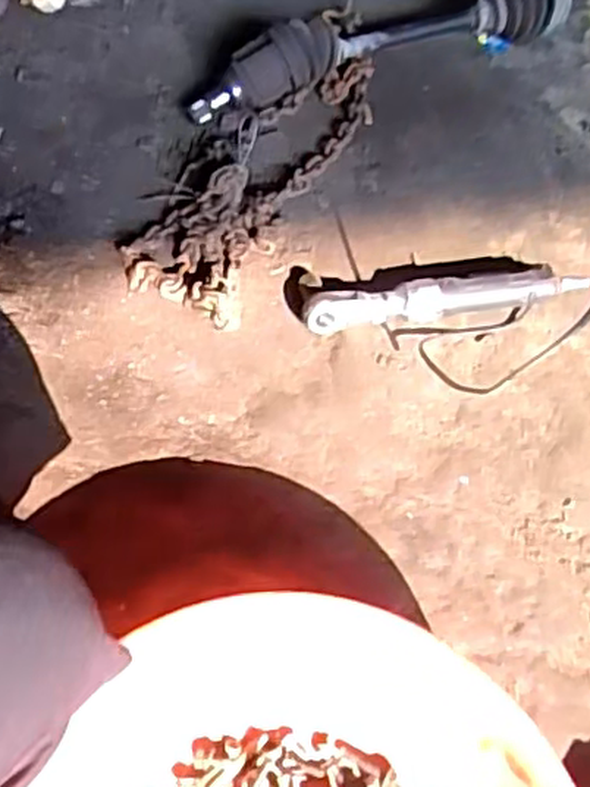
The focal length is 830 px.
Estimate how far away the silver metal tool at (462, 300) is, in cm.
81.9
